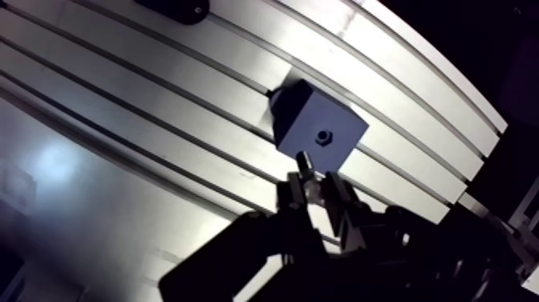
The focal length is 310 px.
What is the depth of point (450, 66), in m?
0.35
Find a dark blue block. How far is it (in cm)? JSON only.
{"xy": [318, 128], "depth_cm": 31.6}
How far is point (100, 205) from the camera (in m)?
0.42
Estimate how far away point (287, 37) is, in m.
0.34
